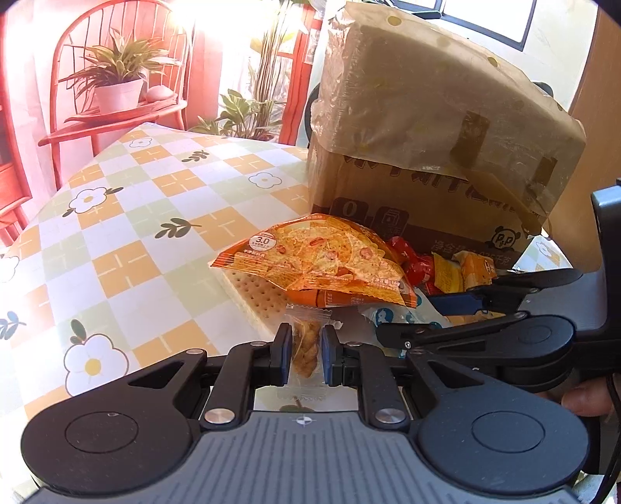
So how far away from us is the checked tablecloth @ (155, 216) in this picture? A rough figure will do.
28cm.

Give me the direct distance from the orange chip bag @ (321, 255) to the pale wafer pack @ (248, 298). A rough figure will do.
6cm.

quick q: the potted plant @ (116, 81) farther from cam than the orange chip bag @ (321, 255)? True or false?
True.

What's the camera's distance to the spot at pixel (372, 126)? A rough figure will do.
22cm.

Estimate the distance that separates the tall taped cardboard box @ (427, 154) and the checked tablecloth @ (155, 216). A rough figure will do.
28cm.

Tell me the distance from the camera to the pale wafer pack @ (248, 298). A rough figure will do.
21cm.

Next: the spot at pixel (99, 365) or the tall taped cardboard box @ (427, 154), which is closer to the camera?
The spot at pixel (99, 365).

